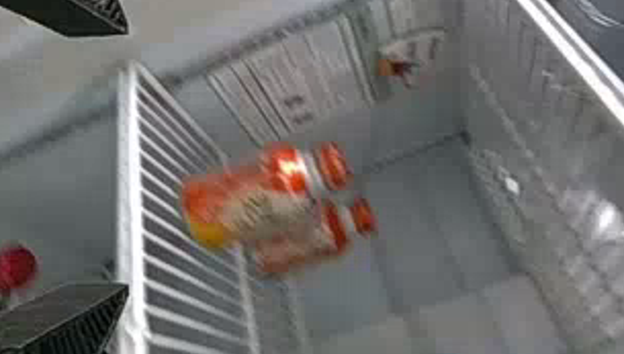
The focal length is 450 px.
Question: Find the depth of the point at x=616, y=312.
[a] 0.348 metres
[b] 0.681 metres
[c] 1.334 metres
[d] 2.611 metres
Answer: a

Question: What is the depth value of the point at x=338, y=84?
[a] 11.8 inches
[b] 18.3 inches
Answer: b

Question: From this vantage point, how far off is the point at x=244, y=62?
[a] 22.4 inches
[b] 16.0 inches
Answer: b

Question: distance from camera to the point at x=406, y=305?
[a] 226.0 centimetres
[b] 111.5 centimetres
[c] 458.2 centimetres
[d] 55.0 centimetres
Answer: d

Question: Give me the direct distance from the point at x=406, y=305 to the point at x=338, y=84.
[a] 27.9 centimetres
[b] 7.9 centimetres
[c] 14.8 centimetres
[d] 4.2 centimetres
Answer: a

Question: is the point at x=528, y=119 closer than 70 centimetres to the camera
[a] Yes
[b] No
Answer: a

